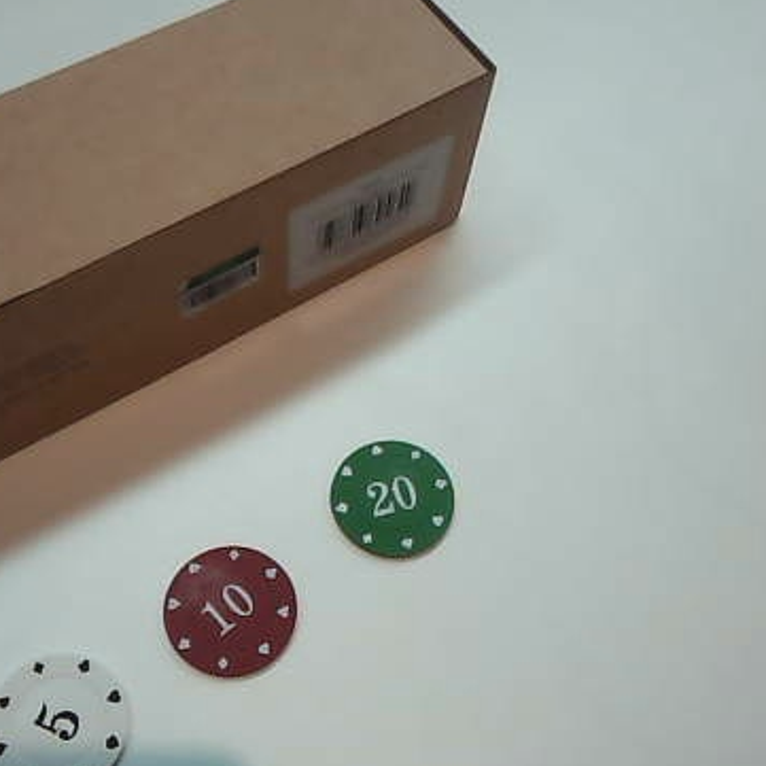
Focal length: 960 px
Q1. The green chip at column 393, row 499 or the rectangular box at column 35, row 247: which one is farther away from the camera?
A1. The green chip.

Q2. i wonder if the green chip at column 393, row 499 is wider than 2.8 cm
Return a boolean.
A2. True

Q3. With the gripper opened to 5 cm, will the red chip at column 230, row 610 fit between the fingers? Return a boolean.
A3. True

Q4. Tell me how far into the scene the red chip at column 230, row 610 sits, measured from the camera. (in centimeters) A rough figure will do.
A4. 28 cm.

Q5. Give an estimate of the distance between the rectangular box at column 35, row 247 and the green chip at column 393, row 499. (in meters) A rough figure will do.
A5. 0.13 m.

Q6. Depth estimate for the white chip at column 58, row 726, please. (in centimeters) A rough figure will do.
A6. 27 cm.

